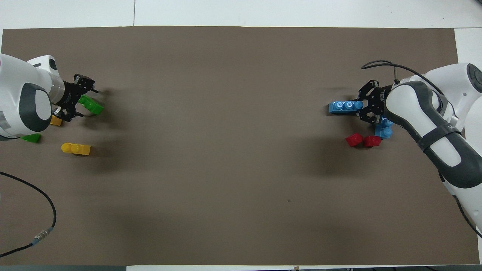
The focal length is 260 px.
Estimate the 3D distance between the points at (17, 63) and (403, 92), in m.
0.828
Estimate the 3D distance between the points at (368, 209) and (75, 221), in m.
0.940
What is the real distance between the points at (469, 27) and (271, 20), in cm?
68.8
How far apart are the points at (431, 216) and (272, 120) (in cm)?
59.6
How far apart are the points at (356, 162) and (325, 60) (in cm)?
36.3
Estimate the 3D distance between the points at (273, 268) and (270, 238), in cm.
9.4
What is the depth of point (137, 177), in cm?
84.1
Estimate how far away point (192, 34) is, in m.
0.894
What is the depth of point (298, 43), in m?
0.892
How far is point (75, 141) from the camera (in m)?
0.851
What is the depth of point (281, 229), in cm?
82.1
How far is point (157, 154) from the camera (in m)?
0.851
